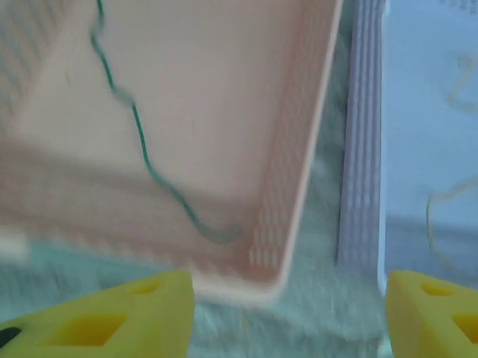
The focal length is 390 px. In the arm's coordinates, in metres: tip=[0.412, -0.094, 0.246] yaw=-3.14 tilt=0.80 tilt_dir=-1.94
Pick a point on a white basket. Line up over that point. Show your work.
White basket: at (438, 0)
Going straight down, the gripper lands at: (200, 274)
Offset right in the picture ≈ 0.258 m
Offset up in the picture ≈ 0.296 m
Picture right, in the arm's axes = (cos(yaw), sin(yaw)) = (cos(-3.14), sin(-3.14)) = (-1.000, -0.002)
Picture up, in the arm's axes = (-sin(yaw), cos(yaw)) = (0.002, -1.000)
Move = offset right × picture right + offset up × picture up = 0.258 × (-1.000, -0.002) + 0.296 × (0.002, -1.000) = (-0.257, -0.297) m
Target = tip + move = (0.412, -0.094) + (-0.257, -0.297) = (0.155, -0.391) m
Distance to move = √((-0.257)² + (-0.297)²) = 0.393 m
Lined up before the move (within 0.02 m)? 0.393 ≥ 0.02, so no
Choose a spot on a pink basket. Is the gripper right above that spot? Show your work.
Pink basket: at (217, 37)
Going straight down, the gripper lands at: (200, 274)
Offset right in the picture ≈ 0.012 m
Offset up in the picture ≈ 0.202 m
Picture right, in the arm's axes = (cos(yaw), sin(yaw)) = (cos(-3.14), sin(-3.14)) = (-1.000, -0.002)
Picture up, in the arm's axes = (-sin(yaw), cos(yaw)) = (0.002, -1.000)
Move = offset right × picture right + offset up × picture up = 0.012 × (-1.000, -0.002) + 0.202 × (0.002, -1.000) = (-0.012, -0.202) m
Target = tip + move = (0.412, -0.094) + (-0.012, -0.202) = (0.400, -0.296) m
Distance to move = √((-0.012)² + (-0.202)²) = 0.202 m
Lined up (within 0.02 m)? 0.202 ≥ 0.02, so no
